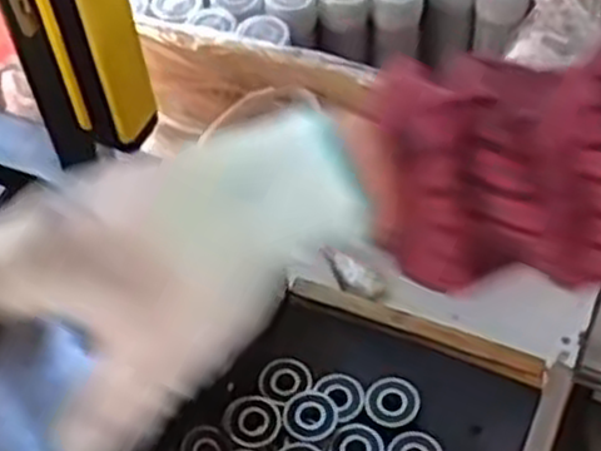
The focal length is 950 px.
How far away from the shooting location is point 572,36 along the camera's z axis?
59.8cm

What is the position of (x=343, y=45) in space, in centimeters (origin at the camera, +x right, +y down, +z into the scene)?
(3.0, -12.6, 67.3)

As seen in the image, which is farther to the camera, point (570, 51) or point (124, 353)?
point (570, 51)

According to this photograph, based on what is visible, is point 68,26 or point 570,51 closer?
point 68,26

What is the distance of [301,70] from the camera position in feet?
1.984

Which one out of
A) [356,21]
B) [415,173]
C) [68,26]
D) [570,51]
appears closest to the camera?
[415,173]

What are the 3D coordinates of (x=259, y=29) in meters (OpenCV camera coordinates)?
(-0.027, -0.128, 0.628)

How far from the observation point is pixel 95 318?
33.1 centimetres

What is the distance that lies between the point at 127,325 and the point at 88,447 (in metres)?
0.048

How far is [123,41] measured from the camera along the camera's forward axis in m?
0.428

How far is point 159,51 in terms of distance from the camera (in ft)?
2.093

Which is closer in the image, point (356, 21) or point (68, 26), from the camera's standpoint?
point (68, 26)

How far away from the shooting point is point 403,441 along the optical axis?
0.534 meters

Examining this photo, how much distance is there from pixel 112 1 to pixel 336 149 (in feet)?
0.468

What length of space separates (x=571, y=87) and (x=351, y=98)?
0.264 metres

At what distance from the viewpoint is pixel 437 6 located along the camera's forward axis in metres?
0.681

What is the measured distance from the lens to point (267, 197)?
328mm

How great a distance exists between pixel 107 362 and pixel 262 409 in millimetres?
222

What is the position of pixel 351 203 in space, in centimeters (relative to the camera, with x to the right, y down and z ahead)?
(1.7, -0.7, 32.2)

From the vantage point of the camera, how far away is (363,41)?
66.9cm

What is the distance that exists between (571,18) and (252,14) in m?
0.210

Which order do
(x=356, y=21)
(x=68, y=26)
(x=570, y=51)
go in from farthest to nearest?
(x=356, y=21) → (x=570, y=51) → (x=68, y=26)

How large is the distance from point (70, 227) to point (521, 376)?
325 mm
